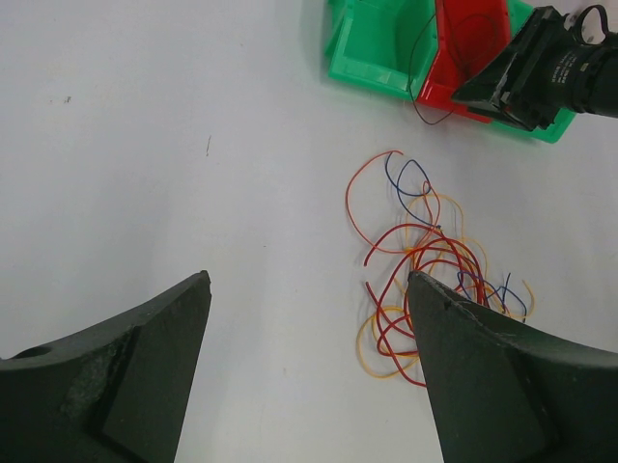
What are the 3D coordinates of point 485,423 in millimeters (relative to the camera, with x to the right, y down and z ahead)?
(39, 43, 84)

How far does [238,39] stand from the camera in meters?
0.456

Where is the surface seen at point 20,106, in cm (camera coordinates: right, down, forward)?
(-27.5, -12.1, 35.3)

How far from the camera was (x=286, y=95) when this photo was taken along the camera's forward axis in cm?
45.6

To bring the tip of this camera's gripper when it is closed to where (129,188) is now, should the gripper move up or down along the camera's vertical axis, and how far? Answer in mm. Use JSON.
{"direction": "up", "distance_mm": 63}

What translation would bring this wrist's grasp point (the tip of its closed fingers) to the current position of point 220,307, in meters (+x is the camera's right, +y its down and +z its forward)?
(-0.086, 0.052, 0.213)

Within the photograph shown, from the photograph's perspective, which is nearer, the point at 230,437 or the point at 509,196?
the point at 230,437

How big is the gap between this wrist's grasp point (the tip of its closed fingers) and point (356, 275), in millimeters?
276

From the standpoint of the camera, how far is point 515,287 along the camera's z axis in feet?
1.604

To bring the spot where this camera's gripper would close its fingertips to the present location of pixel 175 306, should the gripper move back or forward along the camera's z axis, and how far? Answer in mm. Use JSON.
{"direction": "back", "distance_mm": 38}

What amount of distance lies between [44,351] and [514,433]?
9.4 centimetres

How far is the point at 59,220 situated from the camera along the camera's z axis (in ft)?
1.104

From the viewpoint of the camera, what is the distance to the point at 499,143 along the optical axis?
1.824 feet

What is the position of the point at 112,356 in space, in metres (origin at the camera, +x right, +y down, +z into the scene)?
(-0.041, 0.025, 0.077)

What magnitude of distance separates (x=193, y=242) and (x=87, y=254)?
0.304 feet

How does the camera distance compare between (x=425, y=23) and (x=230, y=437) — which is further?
(x=425, y=23)

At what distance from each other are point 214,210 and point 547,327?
1.455 ft

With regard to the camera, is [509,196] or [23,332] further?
[509,196]

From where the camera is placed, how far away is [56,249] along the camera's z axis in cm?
32.9

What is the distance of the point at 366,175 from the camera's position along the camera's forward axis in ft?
1.514

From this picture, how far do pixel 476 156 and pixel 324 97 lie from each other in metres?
0.233

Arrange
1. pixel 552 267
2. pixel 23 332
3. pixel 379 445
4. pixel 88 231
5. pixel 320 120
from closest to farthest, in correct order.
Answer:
pixel 23 332 → pixel 88 231 → pixel 379 445 → pixel 320 120 → pixel 552 267

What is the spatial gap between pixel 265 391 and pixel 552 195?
0.501m

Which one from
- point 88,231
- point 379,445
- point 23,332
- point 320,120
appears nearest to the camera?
point 23,332

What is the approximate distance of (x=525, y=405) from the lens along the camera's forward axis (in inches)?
2.69

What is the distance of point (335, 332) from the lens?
393 millimetres

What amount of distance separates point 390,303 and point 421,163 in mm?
194
